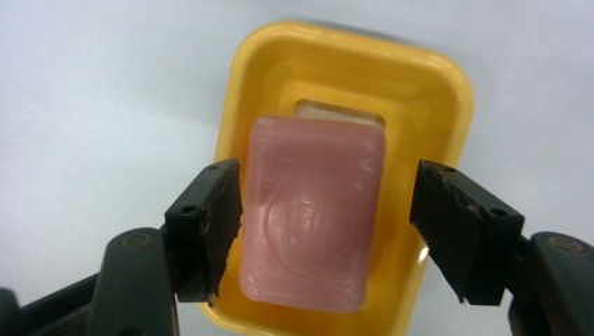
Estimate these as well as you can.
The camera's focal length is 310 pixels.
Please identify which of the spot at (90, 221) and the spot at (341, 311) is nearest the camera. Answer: The spot at (341, 311)
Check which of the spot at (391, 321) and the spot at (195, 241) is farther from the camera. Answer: The spot at (391, 321)
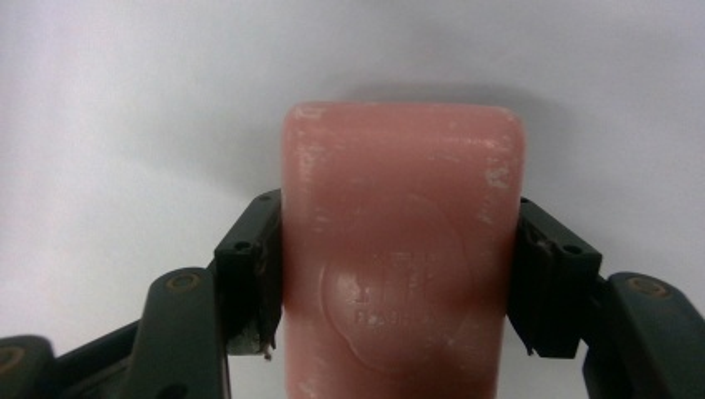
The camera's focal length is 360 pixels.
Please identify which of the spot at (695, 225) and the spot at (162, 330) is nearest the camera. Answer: The spot at (162, 330)
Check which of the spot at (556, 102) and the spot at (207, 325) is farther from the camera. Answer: The spot at (556, 102)
